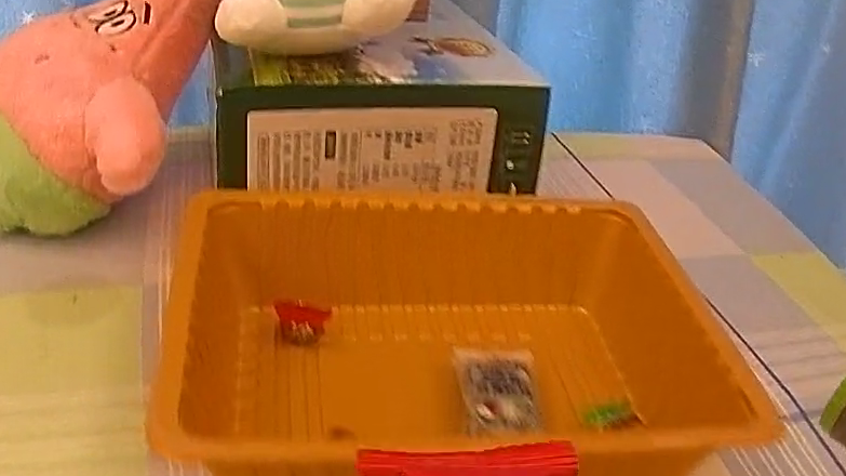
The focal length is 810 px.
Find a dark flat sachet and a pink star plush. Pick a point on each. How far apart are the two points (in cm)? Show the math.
Dark flat sachet: at (498, 388), depth ≈ 40.1 cm
Pink star plush: at (89, 110), depth ≈ 44.3 cm
Gap across the image ≈ 30.0 cm
Depth gap = 44.3 - 40.1 = 4.2 cm
Straight-line distance = √(gap across the image² + depth gap²) = √(30.0² + 4.2²) = 30.3 cm
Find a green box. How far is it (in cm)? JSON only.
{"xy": [380, 133], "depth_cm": 45.9}
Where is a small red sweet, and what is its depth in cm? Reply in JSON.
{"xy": [301, 321], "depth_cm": 42.5}
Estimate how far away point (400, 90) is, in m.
0.448
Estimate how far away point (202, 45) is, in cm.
52.1
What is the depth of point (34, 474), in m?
0.336
